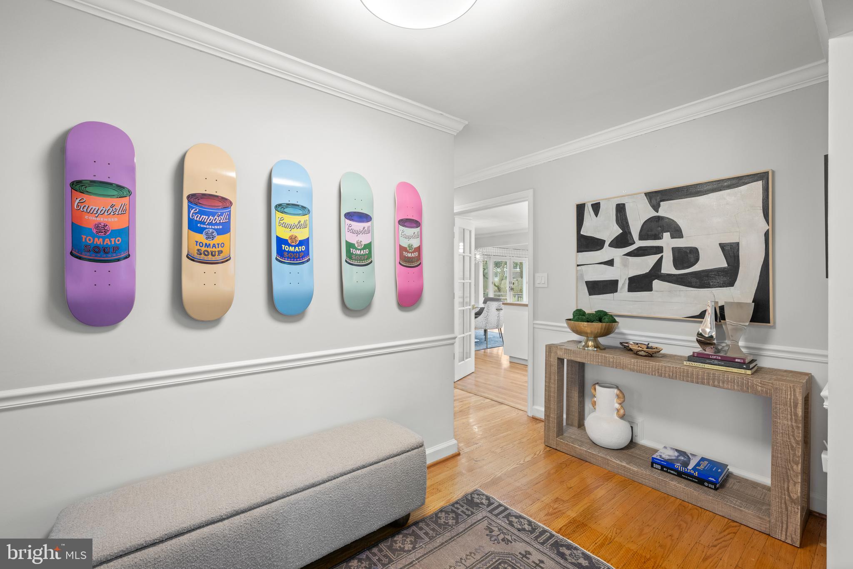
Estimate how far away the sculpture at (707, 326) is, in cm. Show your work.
Opposite edges: (712, 300), (705, 345)
Physical span ~ 26.4 cm
Apparent span = sqrt((712 - 705)**2 + (345 - 300)**2) = 46 px
Focal length ~ 360 px
Distance from the camera = focal length * physical span / apparent span = 360 * 26.4 / 46 = 206.6 cm
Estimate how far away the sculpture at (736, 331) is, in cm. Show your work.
Opposite edges: (747, 302), (744, 361)
Physical span ~ 32.9 cm
Apparent span = sqrt((747 - 744)**2 + (361 - 302)**2) = 59 px
Distance from the camera = focal length * physical span / apparent span = 360 * 32.9 / 59 = 200.7 cm
